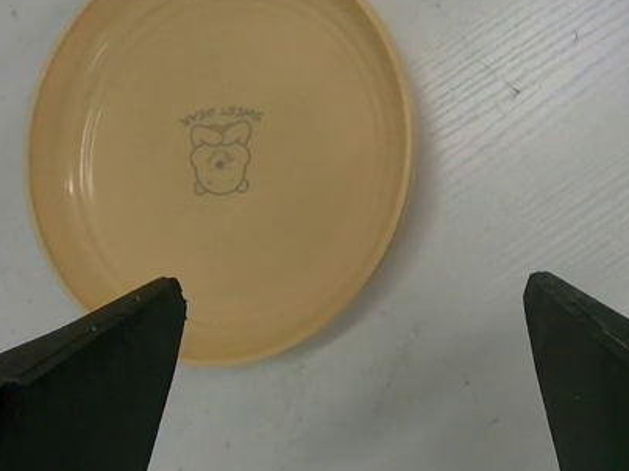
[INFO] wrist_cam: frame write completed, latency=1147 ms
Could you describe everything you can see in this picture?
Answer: A round tan-orange plate with a small upside-down bear drawing and the words "SWEET BEAR" sits on a pale, whitish surface with faint wood-like grain. Two dark gripper fingers reach in from the lower left and lower right corners. The plate looks empty.
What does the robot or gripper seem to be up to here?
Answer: It seems to be positioned over a plate on a table, perhaps about to pick it up or place something on it.
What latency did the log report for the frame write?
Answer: The log reported a latency of 1147 ms.
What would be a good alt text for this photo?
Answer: An empty tan-orange plate with a cartoon bear design on a pale tabletop, seen between two dark gripper fingers.
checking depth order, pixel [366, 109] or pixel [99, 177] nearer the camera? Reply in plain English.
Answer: pixel [366, 109]
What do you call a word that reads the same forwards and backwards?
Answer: It is called a palindrome, such as "level".
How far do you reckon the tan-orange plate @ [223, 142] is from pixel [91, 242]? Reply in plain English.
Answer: Straight line: 3.4 inches.
